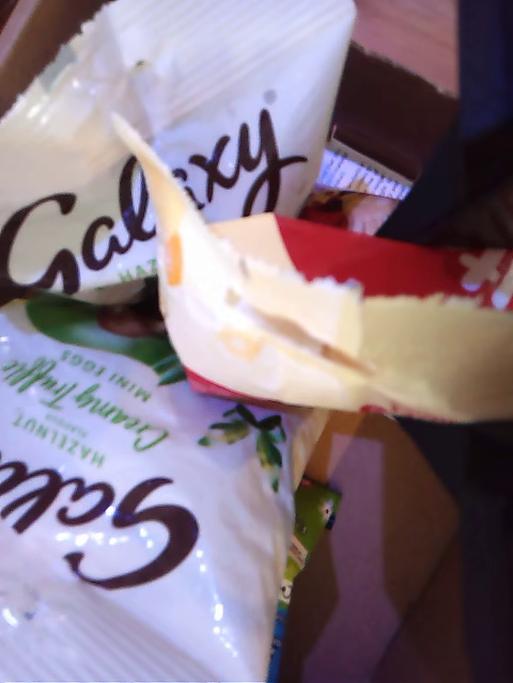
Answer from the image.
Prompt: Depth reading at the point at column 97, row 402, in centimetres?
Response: 12.0

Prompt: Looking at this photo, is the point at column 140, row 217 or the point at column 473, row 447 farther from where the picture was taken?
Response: point at column 140, row 217

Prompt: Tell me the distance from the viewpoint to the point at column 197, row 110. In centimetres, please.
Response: 10.5

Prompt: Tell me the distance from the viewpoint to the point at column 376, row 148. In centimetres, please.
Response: 17.7

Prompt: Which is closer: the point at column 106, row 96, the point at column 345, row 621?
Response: point at column 106, row 96

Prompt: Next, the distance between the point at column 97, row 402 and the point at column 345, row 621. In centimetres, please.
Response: 12.8

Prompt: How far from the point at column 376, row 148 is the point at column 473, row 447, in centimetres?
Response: 13.6

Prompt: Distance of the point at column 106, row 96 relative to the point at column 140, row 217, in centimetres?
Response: 2.7

